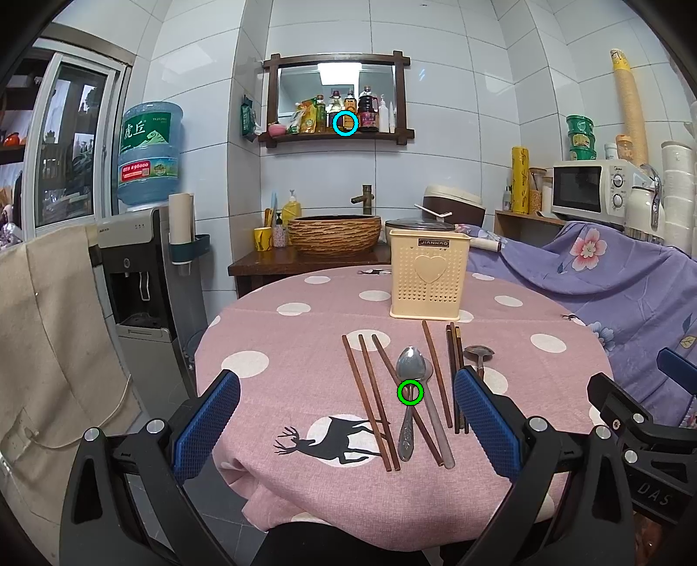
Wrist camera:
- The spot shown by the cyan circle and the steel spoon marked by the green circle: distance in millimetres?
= 1224
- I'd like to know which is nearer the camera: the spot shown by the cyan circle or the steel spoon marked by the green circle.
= steel spoon marked by the green circle
